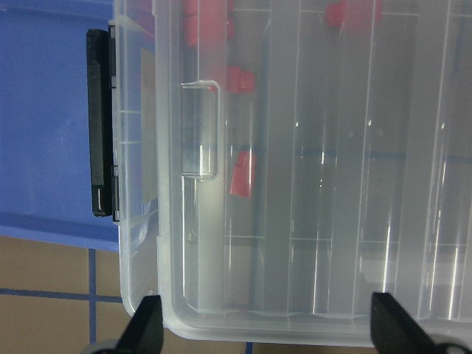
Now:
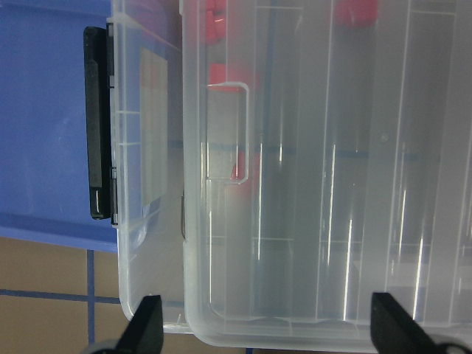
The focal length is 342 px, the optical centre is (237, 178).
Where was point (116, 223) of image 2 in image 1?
[117, 219]
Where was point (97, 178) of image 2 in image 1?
[99, 177]
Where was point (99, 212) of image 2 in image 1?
[100, 210]
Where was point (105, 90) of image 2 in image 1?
[106, 91]
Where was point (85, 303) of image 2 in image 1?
[87, 302]
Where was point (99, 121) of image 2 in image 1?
[101, 120]
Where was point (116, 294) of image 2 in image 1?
[117, 292]
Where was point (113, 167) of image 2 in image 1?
[115, 165]
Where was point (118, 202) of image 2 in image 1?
[119, 199]
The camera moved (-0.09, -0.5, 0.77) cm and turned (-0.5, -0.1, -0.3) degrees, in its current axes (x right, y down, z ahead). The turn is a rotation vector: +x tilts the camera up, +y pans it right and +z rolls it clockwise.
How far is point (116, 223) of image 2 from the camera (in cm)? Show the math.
Match in image 1: (117, 219)
Lens distortion: small
With the camera's turn undone = (117, 219) rotated by (0.5, 0.1, 0.3) degrees = (118, 215)
Disparity in y = 215 - 223 = -8 px, too small to triangulate
Depth by eye ≈ 31.0 cm
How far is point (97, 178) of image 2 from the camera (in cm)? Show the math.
Match in image 1: (99, 177)
Lens distortion: small
With the camera's turn undone = (99, 177) rotated by (0.5, 0.1, 0.3) degrees = (100, 173)
Disparity in y = 173 - 178 = -5 px, too small to triangulate
Depth by eye ≈ 31.9 cm
